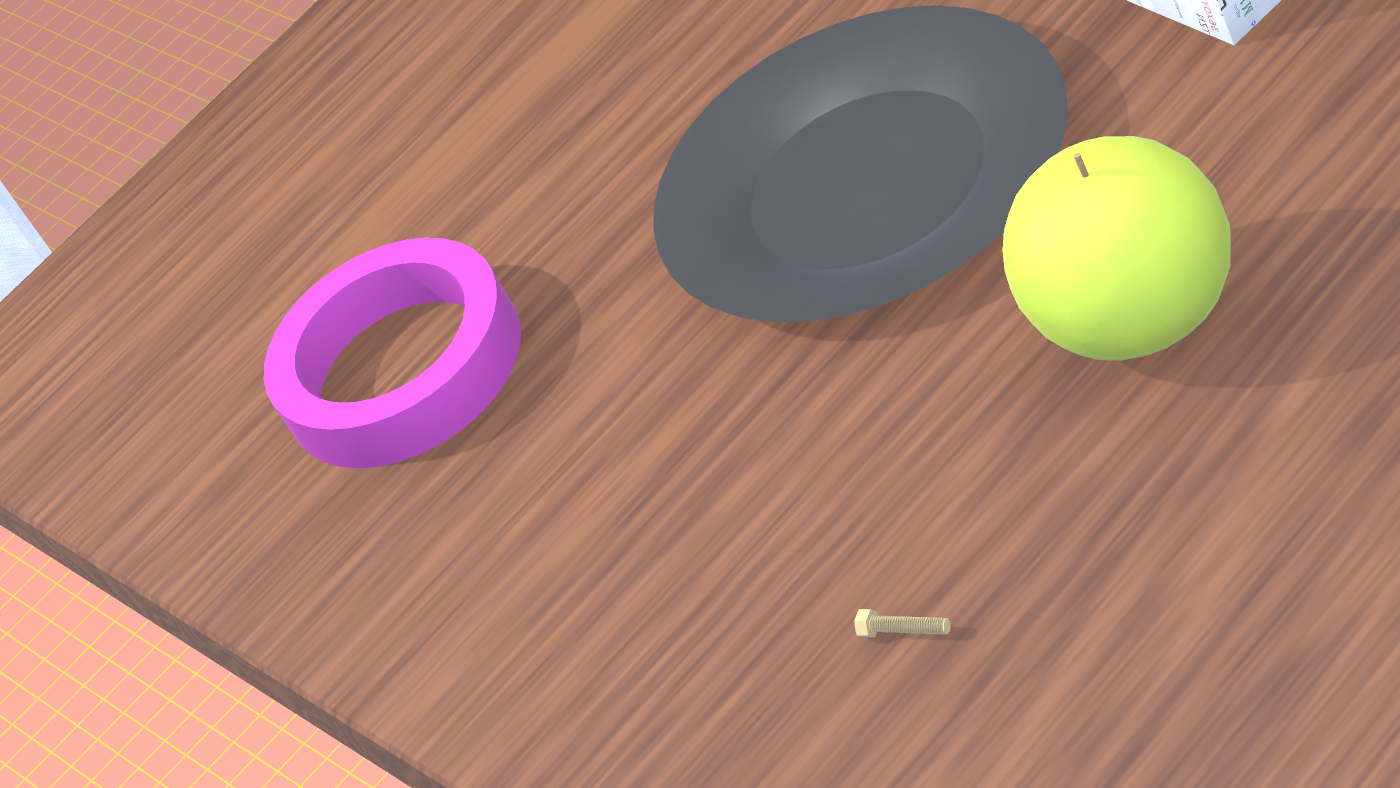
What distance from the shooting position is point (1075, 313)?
49.41 inches

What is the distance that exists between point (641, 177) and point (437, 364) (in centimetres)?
13.2

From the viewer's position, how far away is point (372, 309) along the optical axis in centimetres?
147.4

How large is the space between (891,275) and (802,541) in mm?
122

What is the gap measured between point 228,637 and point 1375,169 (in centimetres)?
47.4

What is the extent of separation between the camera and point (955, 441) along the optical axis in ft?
4.272

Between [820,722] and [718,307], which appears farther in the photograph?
[718,307]

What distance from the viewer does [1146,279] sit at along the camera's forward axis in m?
1.244

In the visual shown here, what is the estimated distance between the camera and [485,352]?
1.408 metres

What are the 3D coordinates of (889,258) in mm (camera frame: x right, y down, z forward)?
(73, -53, 1375)

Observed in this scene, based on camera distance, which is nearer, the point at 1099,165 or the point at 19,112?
the point at 1099,165

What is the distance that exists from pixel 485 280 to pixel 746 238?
0.352 ft

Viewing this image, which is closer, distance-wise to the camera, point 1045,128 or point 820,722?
point 820,722

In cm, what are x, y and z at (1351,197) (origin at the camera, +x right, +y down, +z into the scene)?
(24.1, -7.3, 130.9)

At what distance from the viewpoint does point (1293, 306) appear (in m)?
1.283

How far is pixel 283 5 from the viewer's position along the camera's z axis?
10.619 ft

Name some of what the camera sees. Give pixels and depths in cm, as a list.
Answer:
- bolt (897, 624): 124.3 cm

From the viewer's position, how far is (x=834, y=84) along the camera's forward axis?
4.774ft
